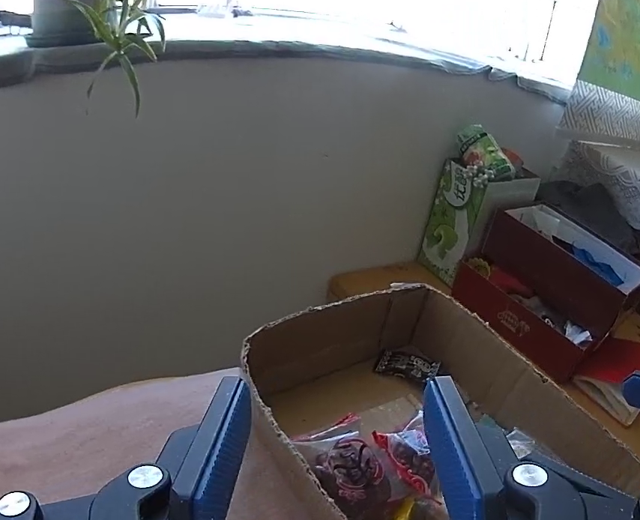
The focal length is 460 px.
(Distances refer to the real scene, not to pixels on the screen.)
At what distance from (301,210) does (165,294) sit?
0.267 metres

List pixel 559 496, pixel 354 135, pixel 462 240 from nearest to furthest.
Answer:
1. pixel 559 496
2. pixel 354 135
3. pixel 462 240

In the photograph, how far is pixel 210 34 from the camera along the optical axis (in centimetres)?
59.5

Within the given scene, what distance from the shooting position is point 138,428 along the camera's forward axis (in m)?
0.276

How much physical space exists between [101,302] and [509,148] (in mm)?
872

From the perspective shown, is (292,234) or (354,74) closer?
(354,74)

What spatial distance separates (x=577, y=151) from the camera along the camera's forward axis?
1.035 meters

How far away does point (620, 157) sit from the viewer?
0.986m

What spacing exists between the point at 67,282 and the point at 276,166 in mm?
370

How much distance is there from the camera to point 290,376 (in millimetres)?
319

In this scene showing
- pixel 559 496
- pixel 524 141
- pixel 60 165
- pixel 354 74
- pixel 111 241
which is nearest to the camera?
pixel 559 496

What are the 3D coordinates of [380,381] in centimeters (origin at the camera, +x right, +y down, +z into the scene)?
(4.5, 9.1, 33.9)

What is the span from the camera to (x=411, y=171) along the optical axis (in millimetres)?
852

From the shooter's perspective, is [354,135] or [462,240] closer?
[354,135]

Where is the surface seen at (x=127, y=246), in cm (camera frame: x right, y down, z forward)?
(-28.8, -2.0, 64.8)

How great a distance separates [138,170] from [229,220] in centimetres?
17.4

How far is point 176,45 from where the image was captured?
1.772 feet

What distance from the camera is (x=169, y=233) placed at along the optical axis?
67.5cm

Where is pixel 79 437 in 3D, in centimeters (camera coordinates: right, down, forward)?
(-16.1, 11.7, 26.1)

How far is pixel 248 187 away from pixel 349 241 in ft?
0.817

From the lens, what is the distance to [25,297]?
595 mm

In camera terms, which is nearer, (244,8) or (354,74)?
(354,74)

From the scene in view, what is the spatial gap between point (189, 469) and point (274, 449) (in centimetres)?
18.4
